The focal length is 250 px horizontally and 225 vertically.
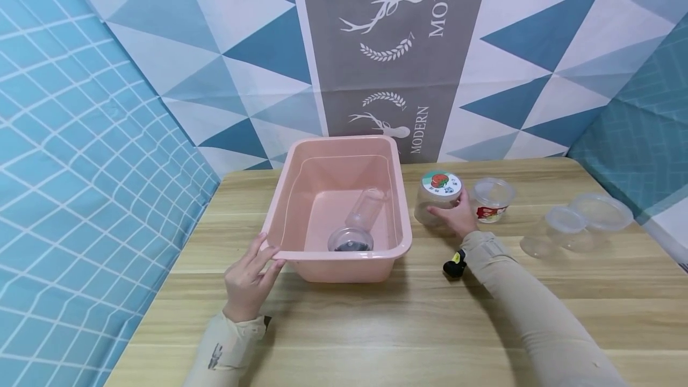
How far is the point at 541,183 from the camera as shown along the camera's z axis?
0.623 m

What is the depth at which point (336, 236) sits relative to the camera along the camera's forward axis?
1.512ft

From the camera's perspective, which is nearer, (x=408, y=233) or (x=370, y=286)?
(x=408, y=233)

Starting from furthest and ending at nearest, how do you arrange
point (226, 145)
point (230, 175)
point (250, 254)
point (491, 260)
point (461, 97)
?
point (226, 145)
point (230, 175)
point (461, 97)
point (491, 260)
point (250, 254)

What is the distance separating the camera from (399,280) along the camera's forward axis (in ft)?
1.595

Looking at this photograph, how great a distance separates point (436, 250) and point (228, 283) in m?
0.395

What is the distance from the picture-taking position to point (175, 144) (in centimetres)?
61.9

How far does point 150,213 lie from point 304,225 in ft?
1.059

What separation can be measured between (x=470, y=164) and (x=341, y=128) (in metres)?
0.370

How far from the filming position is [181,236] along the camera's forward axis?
1.952 feet

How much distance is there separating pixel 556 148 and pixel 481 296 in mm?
505

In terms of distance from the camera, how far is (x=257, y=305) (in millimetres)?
351

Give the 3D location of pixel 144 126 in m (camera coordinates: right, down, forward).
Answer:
(-0.452, -0.163, 0.549)

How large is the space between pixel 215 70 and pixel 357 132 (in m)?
0.343

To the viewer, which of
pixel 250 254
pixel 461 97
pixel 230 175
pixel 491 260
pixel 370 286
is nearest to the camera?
pixel 250 254

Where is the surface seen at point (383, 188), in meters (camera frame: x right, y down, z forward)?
(0.081, -0.014, 0.604)

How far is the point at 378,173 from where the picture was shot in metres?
0.596

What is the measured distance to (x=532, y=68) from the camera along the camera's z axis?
505mm

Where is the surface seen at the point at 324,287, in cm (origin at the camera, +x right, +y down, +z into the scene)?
(-5.0, 20.4, 48.3)

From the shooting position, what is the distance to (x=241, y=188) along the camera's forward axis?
71.5cm

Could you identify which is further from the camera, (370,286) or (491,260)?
(370,286)

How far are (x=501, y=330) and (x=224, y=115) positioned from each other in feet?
2.458

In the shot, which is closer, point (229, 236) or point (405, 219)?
point (405, 219)
